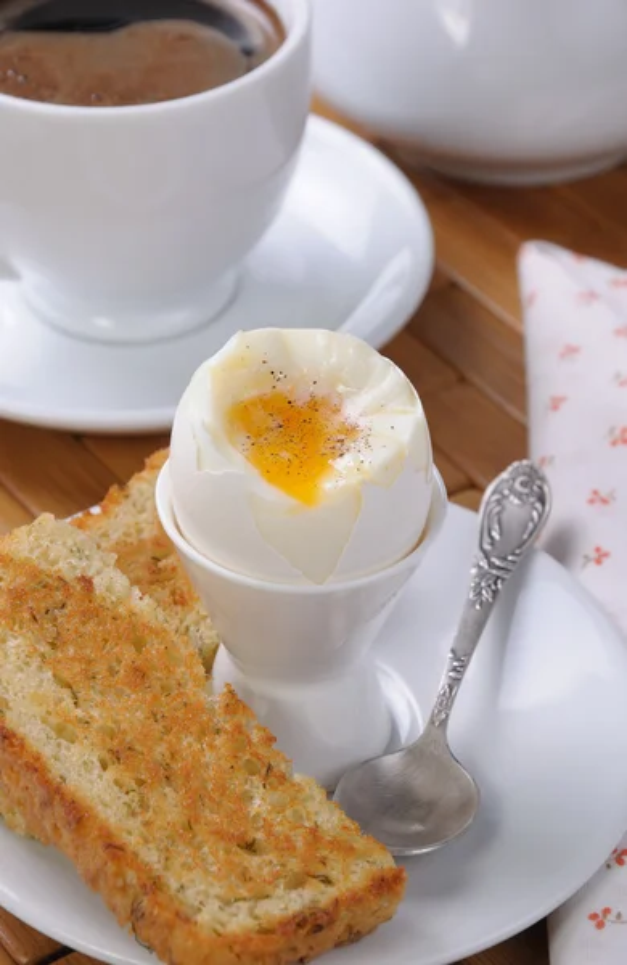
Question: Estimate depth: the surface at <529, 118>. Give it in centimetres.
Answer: 55.8

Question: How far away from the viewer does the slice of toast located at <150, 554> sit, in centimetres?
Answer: 43.0

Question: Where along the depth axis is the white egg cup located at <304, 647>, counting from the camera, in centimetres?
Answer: 39.1

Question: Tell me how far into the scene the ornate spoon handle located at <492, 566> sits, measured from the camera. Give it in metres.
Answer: 0.433

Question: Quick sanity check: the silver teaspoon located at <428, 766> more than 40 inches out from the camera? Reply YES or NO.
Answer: NO.

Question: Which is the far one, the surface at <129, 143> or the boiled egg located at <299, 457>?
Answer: surface at <129, 143>

